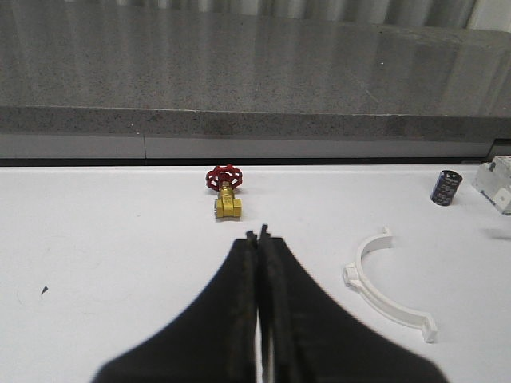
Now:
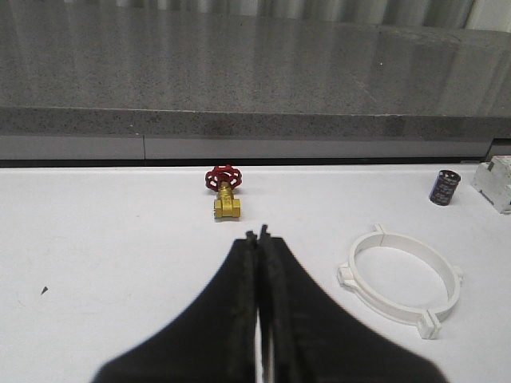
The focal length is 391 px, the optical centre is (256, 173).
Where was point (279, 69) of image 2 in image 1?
[280, 68]
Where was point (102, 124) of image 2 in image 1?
[103, 123]
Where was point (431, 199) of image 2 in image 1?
[432, 199]
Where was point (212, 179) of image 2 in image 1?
[213, 179]
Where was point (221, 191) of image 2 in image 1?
[222, 191]
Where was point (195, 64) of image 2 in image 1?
[196, 63]
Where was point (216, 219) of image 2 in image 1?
[217, 219]
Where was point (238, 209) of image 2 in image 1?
[239, 209]
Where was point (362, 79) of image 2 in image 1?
[363, 79]
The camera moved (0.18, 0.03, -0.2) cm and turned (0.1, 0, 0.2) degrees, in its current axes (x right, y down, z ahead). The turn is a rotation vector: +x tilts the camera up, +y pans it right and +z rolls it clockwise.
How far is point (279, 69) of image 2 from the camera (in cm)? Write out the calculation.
Same point in image 1: (280, 68)
Lens distortion: small
With the camera's turn undone = (280, 68) rotated by (-0.1, 0, -0.2) degrees = (280, 69)
Disparity in x = 280 - 279 = 1 px, too small to triangulate
Estimated depth ~ 75.6 cm
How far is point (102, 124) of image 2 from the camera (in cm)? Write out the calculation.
Same point in image 1: (103, 123)
Lens distortion: small
With the camera's turn undone = (103, 123) rotated by (-0.1, 0, -0.2) degrees = (103, 124)
Disparity in x = 103 - 102 = 1 px, too small to triangulate
Estimated depth ~ 55.3 cm
